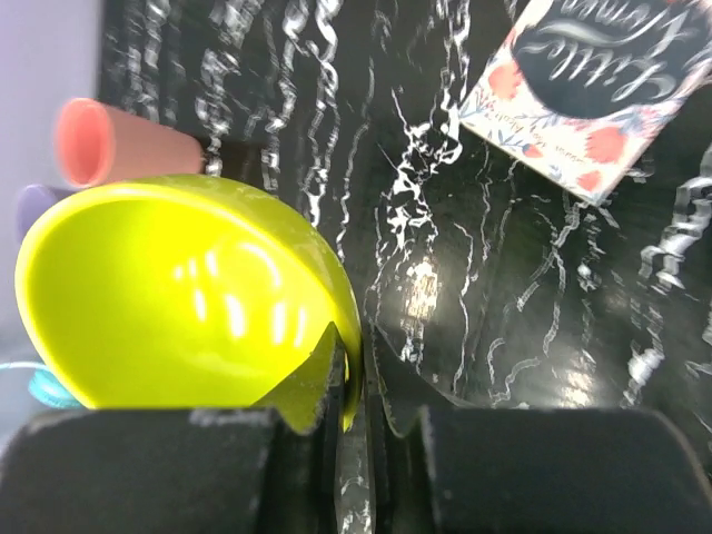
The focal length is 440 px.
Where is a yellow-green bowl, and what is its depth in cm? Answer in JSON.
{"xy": [169, 289], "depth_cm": 17.2}
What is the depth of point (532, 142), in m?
0.334
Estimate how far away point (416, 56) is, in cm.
39.4
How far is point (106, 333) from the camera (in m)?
0.159
